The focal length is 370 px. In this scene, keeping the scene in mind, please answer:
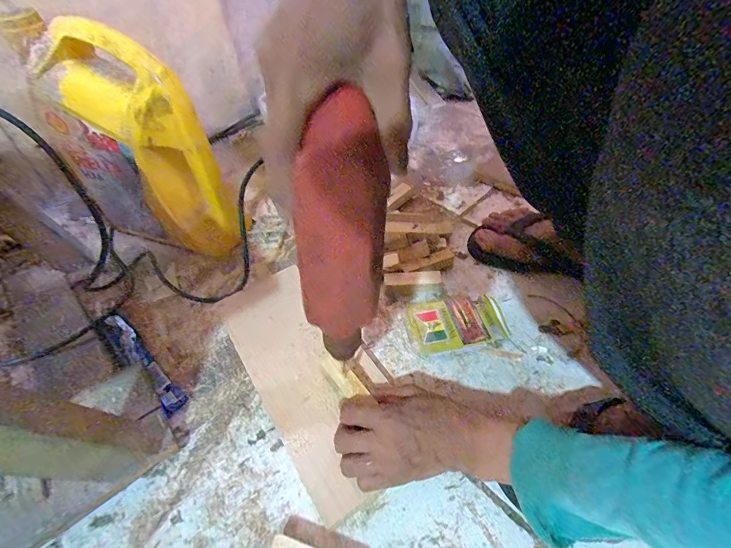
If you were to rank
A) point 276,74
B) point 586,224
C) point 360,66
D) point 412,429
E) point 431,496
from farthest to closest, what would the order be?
point 276,74, point 586,224, point 431,496, point 412,429, point 360,66

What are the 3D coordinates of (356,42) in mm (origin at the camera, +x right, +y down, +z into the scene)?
(-4, -116, 185)

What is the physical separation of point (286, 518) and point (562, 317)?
37.0 cm

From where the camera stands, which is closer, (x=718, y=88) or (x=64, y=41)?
(x=718, y=88)

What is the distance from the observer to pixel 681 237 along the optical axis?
339mm

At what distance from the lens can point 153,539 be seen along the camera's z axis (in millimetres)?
327

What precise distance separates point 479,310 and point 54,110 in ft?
1.885

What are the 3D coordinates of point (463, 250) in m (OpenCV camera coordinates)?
(0.143, -0.035, 0.546)

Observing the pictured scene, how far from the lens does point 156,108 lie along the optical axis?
411 mm

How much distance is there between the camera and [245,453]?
372mm

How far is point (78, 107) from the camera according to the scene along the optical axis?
1.447ft

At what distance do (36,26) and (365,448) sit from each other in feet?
1.929

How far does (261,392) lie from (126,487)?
5.80 inches

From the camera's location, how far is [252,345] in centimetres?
43.7

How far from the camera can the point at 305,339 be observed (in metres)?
0.436

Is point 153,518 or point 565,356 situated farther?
point 565,356

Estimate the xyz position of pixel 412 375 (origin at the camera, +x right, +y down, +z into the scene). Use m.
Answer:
(0.053, 0.114, 0.415)

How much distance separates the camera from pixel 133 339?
458 millimetres

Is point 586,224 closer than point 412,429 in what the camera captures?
No

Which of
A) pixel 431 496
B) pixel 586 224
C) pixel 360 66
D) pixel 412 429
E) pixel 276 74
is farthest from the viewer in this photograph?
pixel 276 74

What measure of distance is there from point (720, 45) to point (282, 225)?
53.2 cm

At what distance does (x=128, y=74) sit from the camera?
0.428 meters

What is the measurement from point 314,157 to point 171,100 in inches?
12.43
